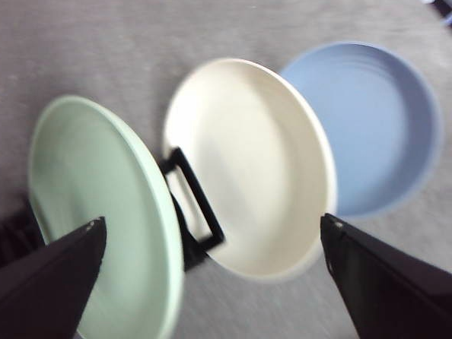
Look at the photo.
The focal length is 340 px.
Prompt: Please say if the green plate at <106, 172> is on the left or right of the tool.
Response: The answer is left.

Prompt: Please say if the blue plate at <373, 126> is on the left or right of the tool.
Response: The answer is right.

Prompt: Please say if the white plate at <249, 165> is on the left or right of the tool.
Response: The answer is right.

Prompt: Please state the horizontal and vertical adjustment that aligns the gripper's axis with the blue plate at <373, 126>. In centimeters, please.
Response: Aligning the claw with the blue plate at <373, 126> in the gripper's frame takes 17.8 cm to the right and 3.4 cm down.

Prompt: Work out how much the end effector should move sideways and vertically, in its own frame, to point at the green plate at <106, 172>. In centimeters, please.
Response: To line the gripper up with the green plate at <106, 172> in its own frame, it should move 8.4 cm to the left and 3.4 cm down.

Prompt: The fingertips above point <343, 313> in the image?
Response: Yep.

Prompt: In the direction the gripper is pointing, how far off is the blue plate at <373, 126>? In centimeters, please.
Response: 27.4 cm in the pointing direction.

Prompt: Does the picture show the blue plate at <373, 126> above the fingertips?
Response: Yep.

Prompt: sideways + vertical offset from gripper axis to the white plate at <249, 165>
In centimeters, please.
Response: You'd move 3.4 cm to the right and 5.3 cm down.

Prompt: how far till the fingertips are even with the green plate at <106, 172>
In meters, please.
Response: Close to 0.141 m.

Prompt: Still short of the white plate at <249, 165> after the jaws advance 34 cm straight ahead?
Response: Nope

